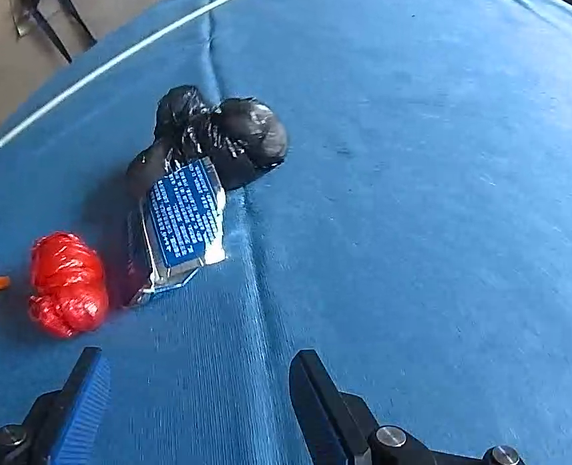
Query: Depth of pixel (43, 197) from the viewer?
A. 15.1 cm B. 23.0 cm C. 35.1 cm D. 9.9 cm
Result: C
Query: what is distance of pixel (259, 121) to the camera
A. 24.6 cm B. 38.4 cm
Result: A
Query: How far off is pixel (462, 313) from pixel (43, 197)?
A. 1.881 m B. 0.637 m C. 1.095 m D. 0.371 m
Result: D
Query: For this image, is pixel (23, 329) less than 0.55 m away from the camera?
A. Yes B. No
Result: A
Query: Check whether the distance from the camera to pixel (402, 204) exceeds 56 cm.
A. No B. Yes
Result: A
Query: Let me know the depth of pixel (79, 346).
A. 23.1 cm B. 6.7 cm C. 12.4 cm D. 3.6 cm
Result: A
